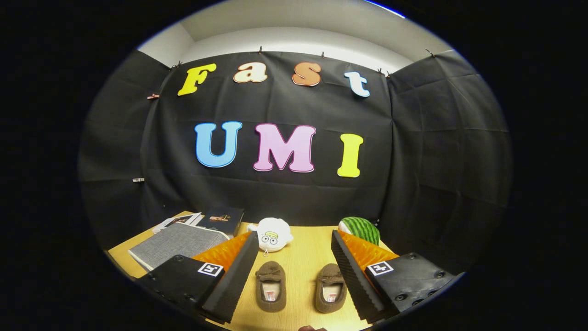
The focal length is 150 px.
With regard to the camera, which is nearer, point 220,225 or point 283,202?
point 220,225

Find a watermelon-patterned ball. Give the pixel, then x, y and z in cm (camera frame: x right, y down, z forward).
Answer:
[360,229], at (24.7, 26.0, 51.8)

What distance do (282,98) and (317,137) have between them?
0.372 m

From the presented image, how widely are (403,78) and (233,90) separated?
4.307 feet

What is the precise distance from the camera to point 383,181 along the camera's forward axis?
39.12 inches

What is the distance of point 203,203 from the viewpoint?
86.4cm

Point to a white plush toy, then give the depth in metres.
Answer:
[274,234], 0.548 metres

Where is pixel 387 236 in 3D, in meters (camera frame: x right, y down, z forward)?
(0.685, 0.567, 0.898)

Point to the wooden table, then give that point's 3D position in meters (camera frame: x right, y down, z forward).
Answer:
(301, 257), at (0.012, 0.387, 0.502)

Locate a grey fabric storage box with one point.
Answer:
[177,243]

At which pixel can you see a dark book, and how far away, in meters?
[223, 219], 0.568 meters

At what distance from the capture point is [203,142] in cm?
83.4

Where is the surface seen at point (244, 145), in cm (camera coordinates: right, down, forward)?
(-32.3, -17.8, 86.4)

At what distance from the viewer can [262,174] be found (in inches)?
35.08

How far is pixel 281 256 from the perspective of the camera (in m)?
0.506

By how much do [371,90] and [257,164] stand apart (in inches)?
42.13

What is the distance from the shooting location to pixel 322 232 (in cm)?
71.9

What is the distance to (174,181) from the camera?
0.818m

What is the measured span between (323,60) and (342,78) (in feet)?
0.801

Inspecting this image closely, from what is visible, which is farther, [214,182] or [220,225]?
[214,182]

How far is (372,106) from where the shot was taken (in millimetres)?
933
